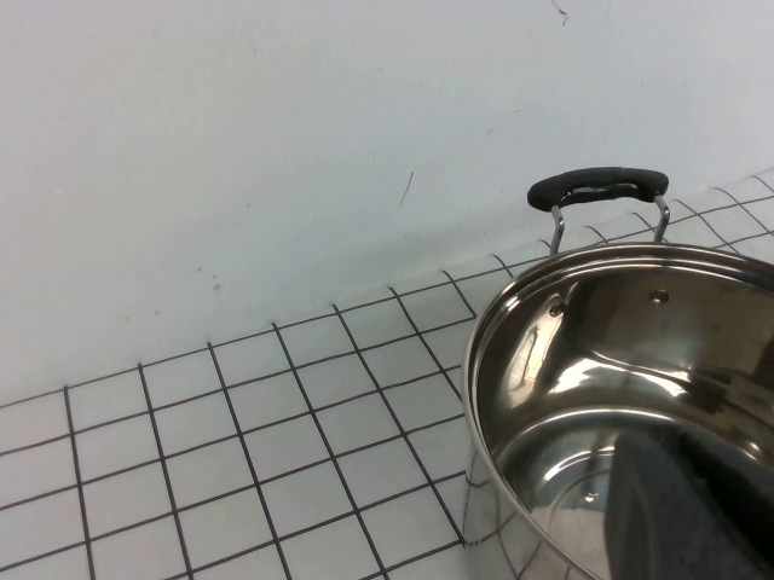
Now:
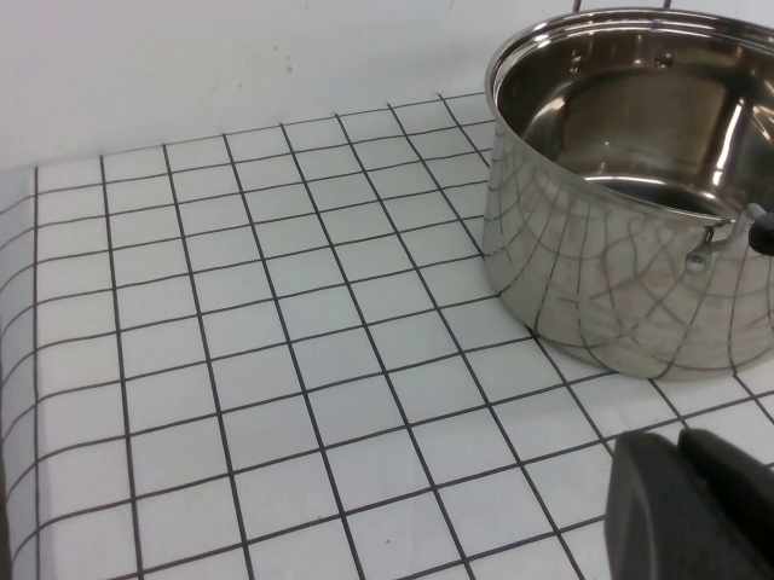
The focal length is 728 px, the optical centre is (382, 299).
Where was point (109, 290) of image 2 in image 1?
out of view
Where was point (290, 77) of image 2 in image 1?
[223, 296]
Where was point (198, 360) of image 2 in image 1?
out of view
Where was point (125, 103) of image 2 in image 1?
[20, 354]
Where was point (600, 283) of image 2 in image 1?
out of view
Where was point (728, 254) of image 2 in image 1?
out of view
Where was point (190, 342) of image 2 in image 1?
out of view
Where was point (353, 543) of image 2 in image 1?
out of view
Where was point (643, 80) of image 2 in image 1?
[636, 316]
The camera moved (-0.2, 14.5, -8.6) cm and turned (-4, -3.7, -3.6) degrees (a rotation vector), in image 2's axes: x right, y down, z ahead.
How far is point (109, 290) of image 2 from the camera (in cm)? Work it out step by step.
In image 1: out of view, so can't triangulate
Depth by eye: about 48.5 cm
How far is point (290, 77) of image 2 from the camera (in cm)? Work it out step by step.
In image 1: (223, 296)
Lens distortion: small
Corrected for the turn = (223, 296) rotated by (4, 3.7, 3.6) degrees = (273, 237)
Parallax in y = 237 - 77 = 160 px
Pixels from centre = 237 - 299 = -62 px
Depth = (focal length * move down - pixels from centre * move ahead) / parallax = (728 * 14.5 - (-62) * (-8.6)) / 160 = (10556 - 533.2) / 160 = 10022.8 / 160 = 62.6 cm
